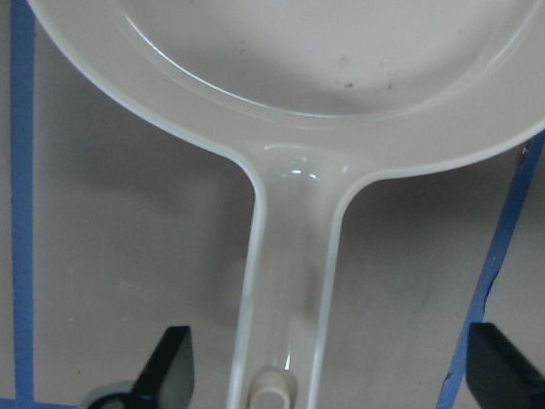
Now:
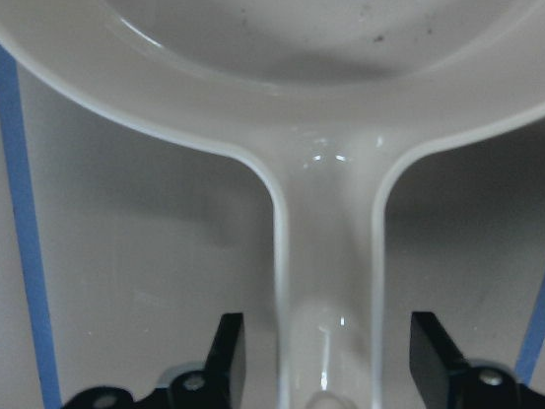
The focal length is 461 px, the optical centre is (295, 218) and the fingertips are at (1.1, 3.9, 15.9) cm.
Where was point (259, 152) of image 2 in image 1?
[251, 157]
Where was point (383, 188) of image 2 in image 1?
[343, 202]
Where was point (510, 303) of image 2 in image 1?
[449, 304]
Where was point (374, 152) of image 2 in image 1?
[339, 172]
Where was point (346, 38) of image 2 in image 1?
[323, 80]
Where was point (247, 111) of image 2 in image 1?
[243, 123]
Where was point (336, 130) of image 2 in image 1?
[312, 150]
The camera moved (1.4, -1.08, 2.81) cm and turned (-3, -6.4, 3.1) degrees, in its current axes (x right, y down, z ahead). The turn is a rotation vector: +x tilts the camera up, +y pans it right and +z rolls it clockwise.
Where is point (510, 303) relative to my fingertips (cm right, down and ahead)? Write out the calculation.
Same point in image 1: (449, 304)
Lens distortion: small
With the camera's turn undone = (449, 304) rotated by (3, 6.4, -3.1) degrees = (511, 272)
Parallax in y = 272 - 303 = -31 px
Pixels from centre = 272 - 218 = 54 px
Depth = (focal length * move down - pixels from centre * move ahead) / parallax = (461 * (-1.08) - 54 * 2.81) / (-31) = (-497.88 - 151.74) / (-31) = -649.62 / (-31) = 21.0 cm
Right of the camera = (x - centre x) * depth / focal length = (510 - 295) * 21.0 / 461 = 9.8 cm
Down from the camera = (y - centre y) * depth / focal length = (303 - 218) * 21.0 / 461 = 3.9 cm
From the fingertips = (right, down, depth) - fingertips = (9.8, 3.9, 21.0) - (1.1, 3.9, 15.9) = (8.7, 0.0, 5.1) cm
Between the fingers? no
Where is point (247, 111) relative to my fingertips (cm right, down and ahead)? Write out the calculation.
Same point in image 1: (243, 123)
Lens distortion: small
With the camera's turn undone = (243, 123) rotated by (3, 6.4, -3.1) degrees = (289, 100)
Parallax in x = 289 - 247 = 42 px
Pixels from centre = 289 - 295 = -6 px
Depth = (focal length * move right - pixels from centre * move ahead) / parallax = (461 * 1.4 - (-6) * 2.81) / 42 = (645.4 - (-16.86)) / 42 = 662.26 / 42 = 15.8 cm
Right of the camera = (x - centre x) * depth / focal length = (247 - 295) * 15.8 / 461 = -1.6 cm
Down from the camera = (y - centre y) * depth / focal length = (111 - 218) * 15.8 / 461 = -3.7 cm
From the fingertips = (right, down, depth) - fingertips = (-1.6, -3.7, 15.8) - (1.1, 3.9, 15.9) = (-2.7, -7.6, -0.1) cm
Between the fingers? no
